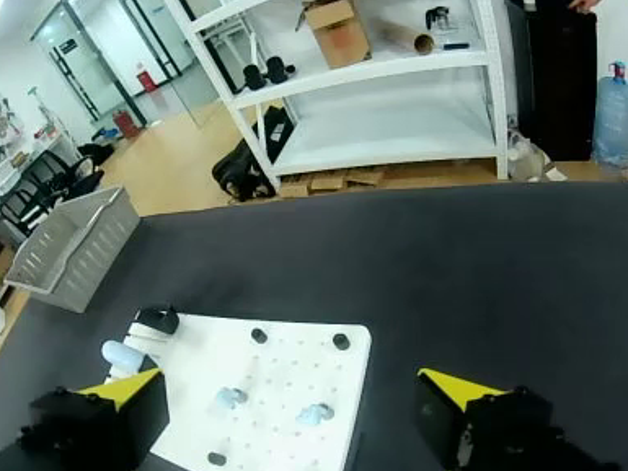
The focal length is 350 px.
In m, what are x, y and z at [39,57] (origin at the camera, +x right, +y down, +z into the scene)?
(-3.377, -2.320, 2.858)

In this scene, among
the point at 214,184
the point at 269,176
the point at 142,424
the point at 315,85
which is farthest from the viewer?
the point at 214,184

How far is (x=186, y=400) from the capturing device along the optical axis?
0.945ft

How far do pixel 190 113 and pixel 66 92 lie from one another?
2048mm

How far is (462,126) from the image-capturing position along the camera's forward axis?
1453 mm

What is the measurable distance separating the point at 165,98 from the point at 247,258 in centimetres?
429.4

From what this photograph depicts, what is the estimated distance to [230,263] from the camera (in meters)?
0.41

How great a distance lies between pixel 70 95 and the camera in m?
3.44

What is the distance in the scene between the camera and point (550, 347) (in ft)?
0.70

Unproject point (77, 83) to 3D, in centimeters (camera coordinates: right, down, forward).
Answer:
(-299.3, -201.6, 335.3)

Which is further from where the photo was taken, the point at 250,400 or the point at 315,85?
the point at 315,85

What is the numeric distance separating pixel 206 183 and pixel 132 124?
2798 mm

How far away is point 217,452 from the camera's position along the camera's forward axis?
24.2 cm

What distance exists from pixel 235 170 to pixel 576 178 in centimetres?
169.9

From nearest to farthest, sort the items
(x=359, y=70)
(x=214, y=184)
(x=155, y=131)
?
(x=359, y=70) < (x=214, y=184) < (x=155, y=131)

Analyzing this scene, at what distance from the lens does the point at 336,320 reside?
30.5 centimetres

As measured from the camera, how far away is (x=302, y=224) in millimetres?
414

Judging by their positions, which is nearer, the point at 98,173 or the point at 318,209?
the point at 318,209

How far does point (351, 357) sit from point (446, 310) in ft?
0.29

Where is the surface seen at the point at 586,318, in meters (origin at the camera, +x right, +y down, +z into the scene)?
(0.226, 0.064, 0.213)

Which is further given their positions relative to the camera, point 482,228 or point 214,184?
point 214,184

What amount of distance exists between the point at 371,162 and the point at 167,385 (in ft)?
4.61

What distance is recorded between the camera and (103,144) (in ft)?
13.45
